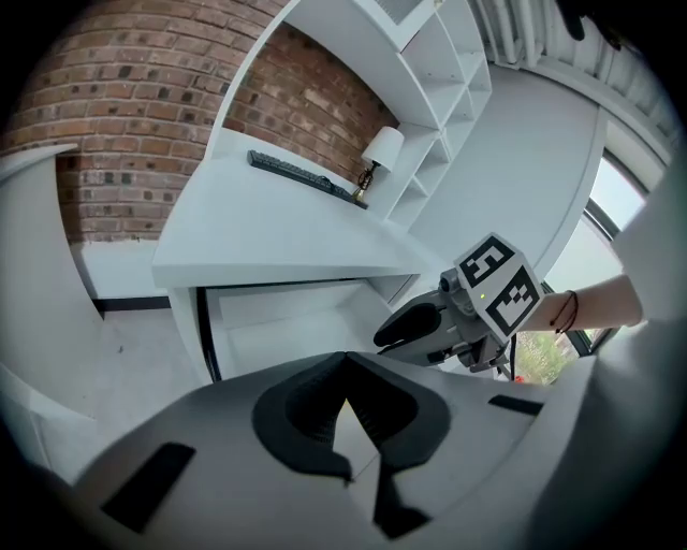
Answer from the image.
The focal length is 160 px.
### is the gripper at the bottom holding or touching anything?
yes, there's a pale, pointed piece of something between its black jaws, though it's hard to say exactly what it is.

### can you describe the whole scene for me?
it's a fisheye view of a bright room with a white desk and shelving against a red brick wall, with a keyboard and a small lamp on the desk. a black-jawed gripper fills the bottom of the view, and a person's arm reaches in from the right behind another gripper with black and white markers. windows on the right show some greenery outside.

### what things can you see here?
there's a white desk with shelves, a black keyboard, a small lamp, a brick wall, a window, and a second gripper with black and white markers on it.

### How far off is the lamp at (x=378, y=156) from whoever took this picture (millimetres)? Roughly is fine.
583

